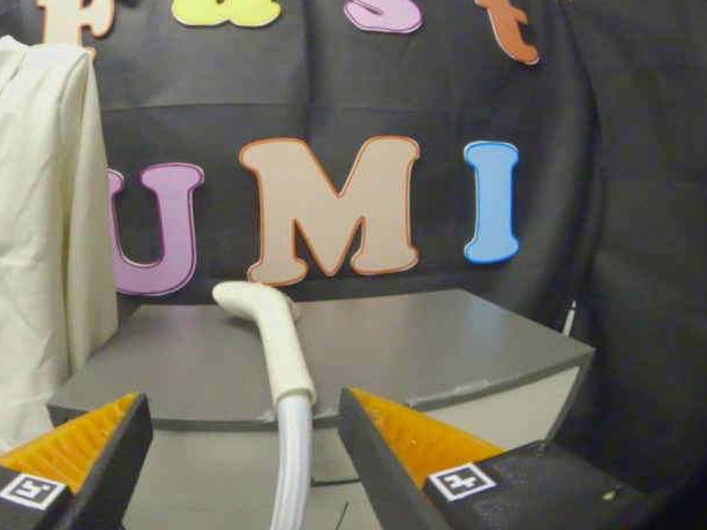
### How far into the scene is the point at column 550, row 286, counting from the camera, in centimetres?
Estimated at 83.0 cm.

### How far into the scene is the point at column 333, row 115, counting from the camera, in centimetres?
Estimated at 64.6 cm.

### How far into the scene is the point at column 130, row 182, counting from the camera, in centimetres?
Estimated at 58.3 cm.

